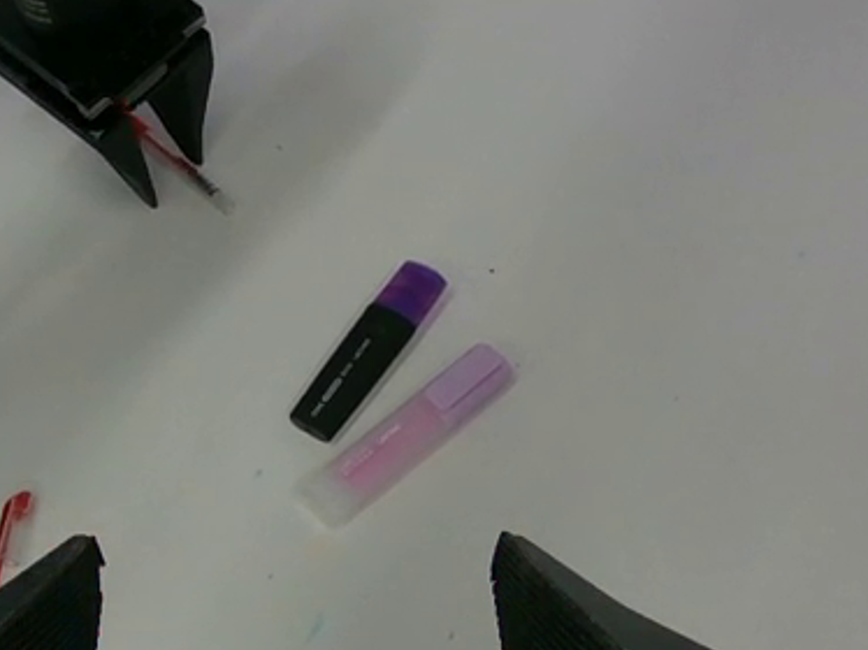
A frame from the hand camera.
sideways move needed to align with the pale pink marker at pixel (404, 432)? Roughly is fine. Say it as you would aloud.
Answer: forty-nine millimetres right
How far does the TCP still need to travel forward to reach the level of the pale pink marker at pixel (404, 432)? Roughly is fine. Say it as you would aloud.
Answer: one hundred eighty-eight millimetres
